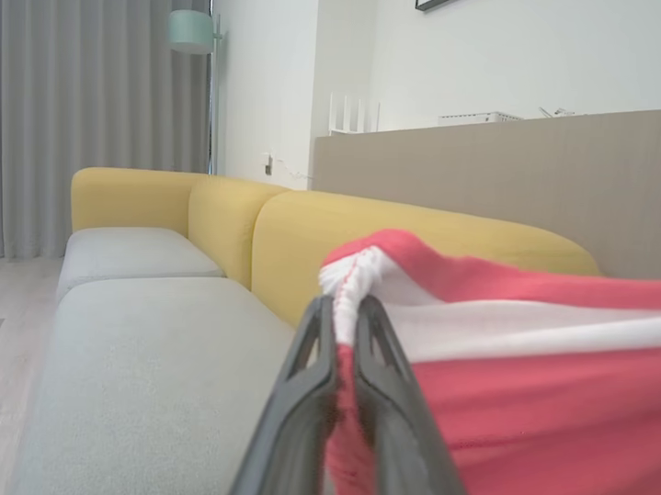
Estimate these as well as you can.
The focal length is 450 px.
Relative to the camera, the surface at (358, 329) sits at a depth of 0.09 meters.
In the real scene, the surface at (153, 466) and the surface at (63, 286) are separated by 1.19 meters, point to point.
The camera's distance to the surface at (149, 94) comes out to 3.42 meters.
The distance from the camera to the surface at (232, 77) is 3.02 meters.
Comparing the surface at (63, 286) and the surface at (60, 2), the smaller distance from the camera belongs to the surface at (63, 286).
